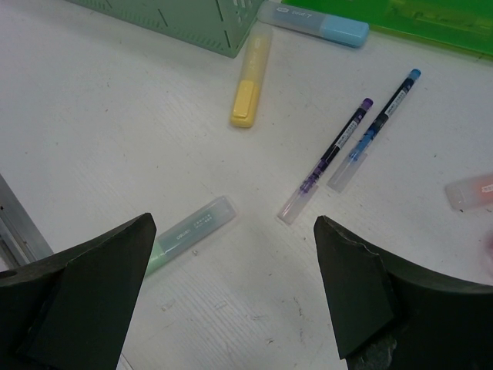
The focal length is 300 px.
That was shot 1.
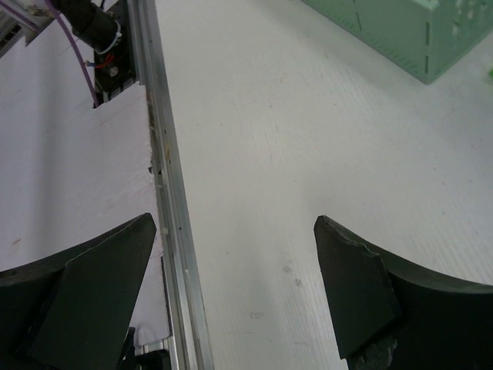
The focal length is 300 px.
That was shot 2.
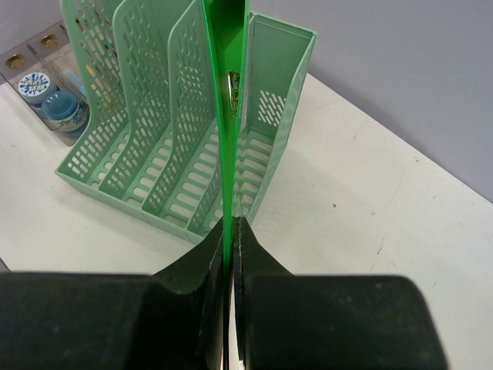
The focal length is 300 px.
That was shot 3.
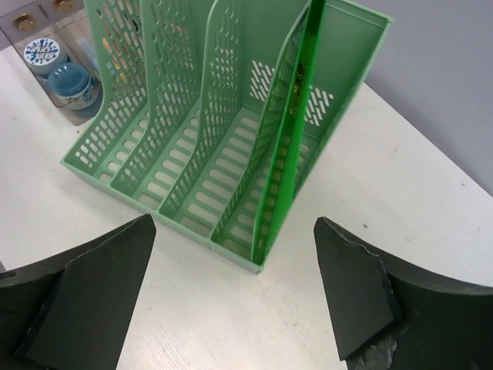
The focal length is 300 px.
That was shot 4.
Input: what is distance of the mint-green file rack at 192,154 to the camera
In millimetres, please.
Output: about 439 millimetres
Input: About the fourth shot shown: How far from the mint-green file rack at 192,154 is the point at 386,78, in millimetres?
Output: about 401 millimetres
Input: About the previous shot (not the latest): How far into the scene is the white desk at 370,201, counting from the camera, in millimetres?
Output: about 576 millimetres
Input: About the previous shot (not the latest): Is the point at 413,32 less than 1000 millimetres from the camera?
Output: yes
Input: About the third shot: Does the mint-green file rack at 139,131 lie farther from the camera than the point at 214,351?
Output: yes
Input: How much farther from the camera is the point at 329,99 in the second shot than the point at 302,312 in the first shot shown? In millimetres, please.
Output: 54 millimetres
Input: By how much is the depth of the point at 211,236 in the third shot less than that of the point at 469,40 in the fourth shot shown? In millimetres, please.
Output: 305 millimetres
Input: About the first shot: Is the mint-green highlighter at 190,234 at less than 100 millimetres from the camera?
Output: no
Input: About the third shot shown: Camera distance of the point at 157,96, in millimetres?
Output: about 538 millimetres
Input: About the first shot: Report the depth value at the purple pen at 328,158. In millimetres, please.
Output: about 277 millimetres
